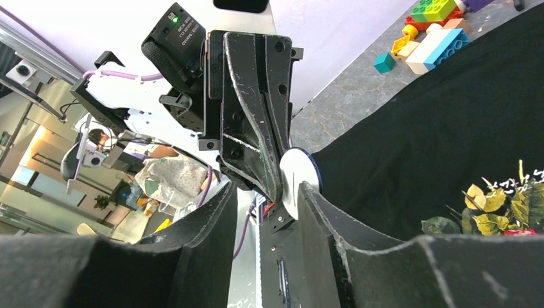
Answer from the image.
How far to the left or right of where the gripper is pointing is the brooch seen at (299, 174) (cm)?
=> right by 1.7 cm
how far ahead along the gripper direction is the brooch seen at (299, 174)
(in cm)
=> 0.7 cm
